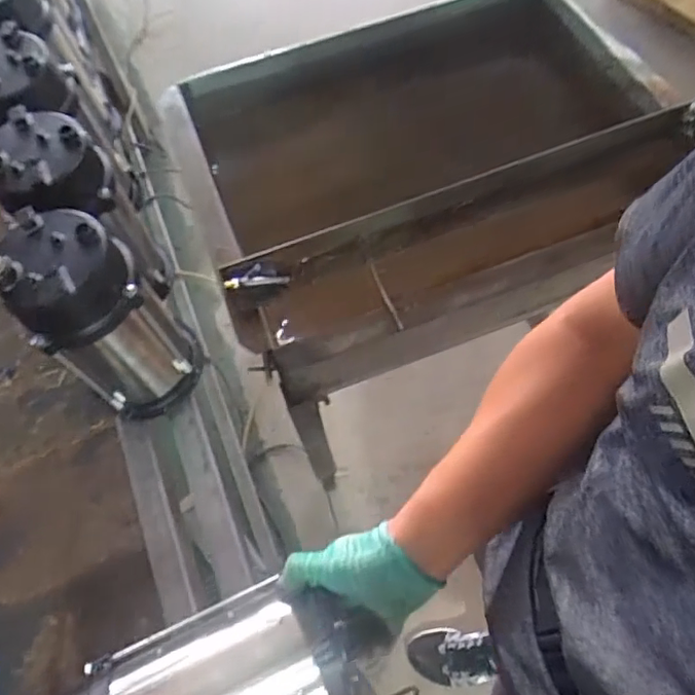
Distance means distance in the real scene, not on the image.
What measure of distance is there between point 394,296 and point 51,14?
62.2 cm

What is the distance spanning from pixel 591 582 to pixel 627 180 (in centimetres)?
69.3

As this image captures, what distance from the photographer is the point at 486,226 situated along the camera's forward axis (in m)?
0.834

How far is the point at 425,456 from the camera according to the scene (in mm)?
1520

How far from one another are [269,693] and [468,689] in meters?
0.871

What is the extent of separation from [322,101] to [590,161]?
1.635 ft

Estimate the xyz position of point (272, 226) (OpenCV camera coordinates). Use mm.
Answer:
(-130, -211, 1010)

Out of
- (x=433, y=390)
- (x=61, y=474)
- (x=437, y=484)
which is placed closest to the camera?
(x=437, y=484)

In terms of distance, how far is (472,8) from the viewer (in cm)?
105.9

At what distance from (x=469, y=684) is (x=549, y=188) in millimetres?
992

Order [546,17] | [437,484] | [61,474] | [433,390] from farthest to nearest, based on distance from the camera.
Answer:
[433,390], [546,17], [61,474], [437,484]

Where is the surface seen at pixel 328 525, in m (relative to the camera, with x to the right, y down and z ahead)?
(-0.043, 0.400, 1.307)

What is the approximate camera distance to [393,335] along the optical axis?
2.546 feet

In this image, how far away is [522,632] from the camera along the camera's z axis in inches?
17.58

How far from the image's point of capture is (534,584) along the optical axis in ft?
1.520

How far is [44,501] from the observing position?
27.23 inches

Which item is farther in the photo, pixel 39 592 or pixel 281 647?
pixel 39 592

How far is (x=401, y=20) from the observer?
1026mm

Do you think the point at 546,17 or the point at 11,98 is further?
the point at 546,17

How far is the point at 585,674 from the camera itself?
0.342 meters

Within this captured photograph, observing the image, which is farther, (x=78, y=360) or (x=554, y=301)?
(x=554, y=301)

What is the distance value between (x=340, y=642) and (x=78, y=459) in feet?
1.279

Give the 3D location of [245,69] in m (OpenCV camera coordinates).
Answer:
(-0.177, -0.482, 1.002)
